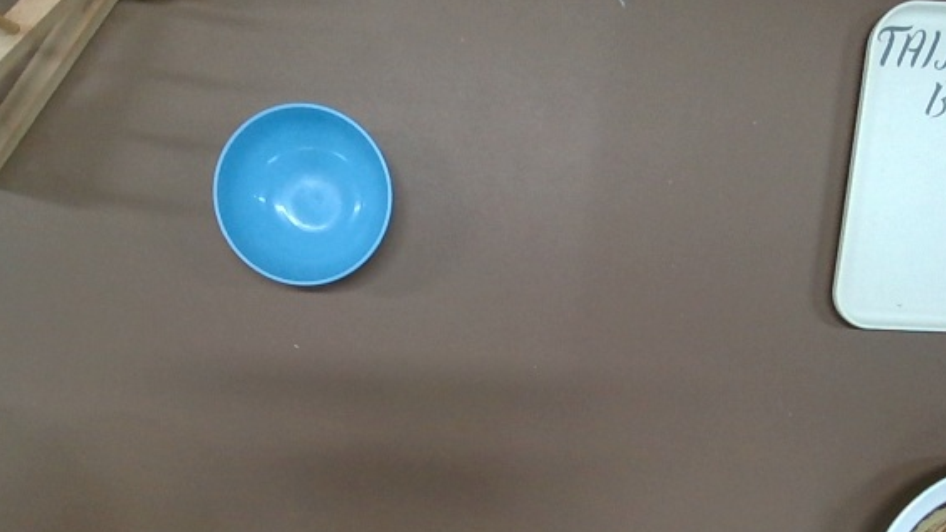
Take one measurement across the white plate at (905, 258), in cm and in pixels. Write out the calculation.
Actual size ≈ 26.5 cm
Edge pixels: (900, 5), (900, 328)
Apparent size = 328 - 5 = 323 px
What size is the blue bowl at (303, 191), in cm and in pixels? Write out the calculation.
Actual size ≈ 13.6 cm
Edge pixels: (303, 104), (303, 285)
Apparent size = 285 - 104 = 181 px
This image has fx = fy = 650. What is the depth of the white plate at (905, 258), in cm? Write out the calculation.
Depth = focal length * actual size / apparent size = 650 * 26.5 / 323 = 53.3 cm
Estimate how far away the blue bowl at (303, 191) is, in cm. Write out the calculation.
Depth = focal length * actual size / apparent size = 650 * 13.6 / 181 = 48.8 cm
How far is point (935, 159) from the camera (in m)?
0.541
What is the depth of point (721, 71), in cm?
52.8
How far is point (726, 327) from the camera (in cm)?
56.1
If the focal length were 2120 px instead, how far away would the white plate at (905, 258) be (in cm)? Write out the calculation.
Depth = focal length * actual size / apparent size = 2120 * 26.5 / 323 = 173.9 cm
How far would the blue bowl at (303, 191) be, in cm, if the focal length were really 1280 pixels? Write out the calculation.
Depth = focal length * actual size / apparent size = 1280 * 13.6 / 181 = 96.2 cm
